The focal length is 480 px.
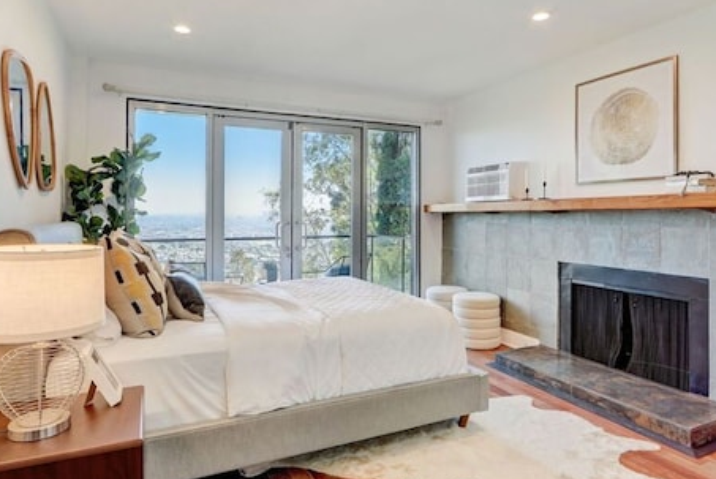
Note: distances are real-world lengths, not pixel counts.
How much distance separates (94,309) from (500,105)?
4.20 metres

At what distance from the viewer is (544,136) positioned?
420 centimetres

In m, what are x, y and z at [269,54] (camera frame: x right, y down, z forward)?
(-0.72, -1.53, 3.94)

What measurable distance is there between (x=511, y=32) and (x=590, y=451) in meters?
2.75

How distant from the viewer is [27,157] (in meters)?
2.50

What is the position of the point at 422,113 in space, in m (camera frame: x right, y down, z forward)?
(0.75, -1.46, 5.44)

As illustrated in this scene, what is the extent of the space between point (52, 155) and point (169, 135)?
1311 mm

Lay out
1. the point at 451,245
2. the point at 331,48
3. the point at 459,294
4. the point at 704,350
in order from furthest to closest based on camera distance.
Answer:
the point at 451,245, the point at 459,294, the point at 331,48, the point at 704,350

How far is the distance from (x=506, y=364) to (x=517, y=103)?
7.93 feet

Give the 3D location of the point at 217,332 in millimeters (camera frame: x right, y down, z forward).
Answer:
(-655, 433, 2327)

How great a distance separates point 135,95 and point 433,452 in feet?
12.2

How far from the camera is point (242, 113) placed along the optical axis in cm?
468

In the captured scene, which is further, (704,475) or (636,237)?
(636,237)

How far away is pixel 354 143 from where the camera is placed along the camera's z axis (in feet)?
17.0

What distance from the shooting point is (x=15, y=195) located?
234 centimetres

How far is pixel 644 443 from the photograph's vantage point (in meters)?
2.62

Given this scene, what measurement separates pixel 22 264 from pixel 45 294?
0.34 ft

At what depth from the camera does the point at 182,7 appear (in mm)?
3056

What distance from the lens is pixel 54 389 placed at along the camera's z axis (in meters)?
1.75

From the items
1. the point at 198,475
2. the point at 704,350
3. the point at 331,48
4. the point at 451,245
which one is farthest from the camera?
the point at 451,245

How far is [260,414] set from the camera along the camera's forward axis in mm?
2260

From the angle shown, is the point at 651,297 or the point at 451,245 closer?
the point at 651,297

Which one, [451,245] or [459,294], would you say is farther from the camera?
[451,245]
